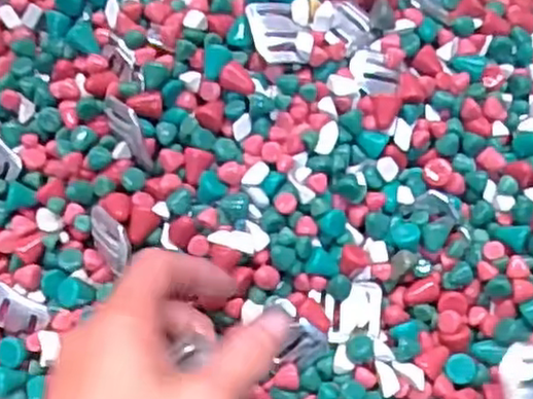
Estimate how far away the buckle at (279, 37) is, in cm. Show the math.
Edges: (250, 33), (312, 34)
Physical size ≈ 3.0 cm
Size in the image = √((312 − 250)² + (34 − 33)²) = 62 px
Focal length ≈ 740 px
Distance from the camera = focal length × physical size ÷ size in the image = 740 × 3.0 ÷ 62 = 35.8 cm
